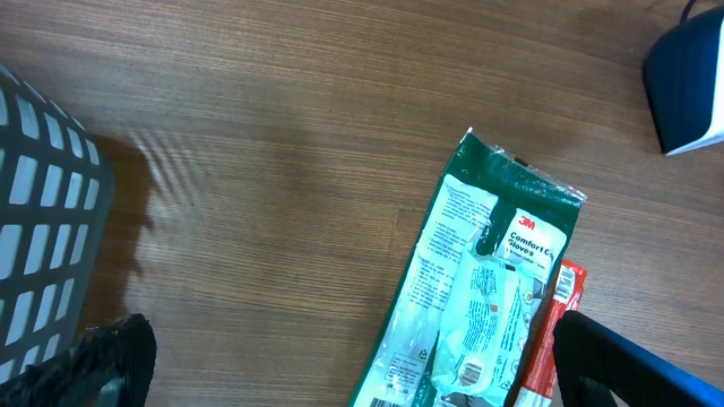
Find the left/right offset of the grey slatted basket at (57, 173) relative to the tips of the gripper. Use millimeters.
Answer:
Left by 171 millimeters
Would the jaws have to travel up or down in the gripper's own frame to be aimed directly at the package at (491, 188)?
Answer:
Down
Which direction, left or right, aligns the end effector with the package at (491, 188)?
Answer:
Right
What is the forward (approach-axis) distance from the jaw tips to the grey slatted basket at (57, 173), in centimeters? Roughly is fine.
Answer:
12 centimeters
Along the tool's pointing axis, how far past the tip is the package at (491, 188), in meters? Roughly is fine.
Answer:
0.23 meters
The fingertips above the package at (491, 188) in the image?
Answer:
No
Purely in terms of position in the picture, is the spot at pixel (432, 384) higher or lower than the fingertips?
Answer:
Lower
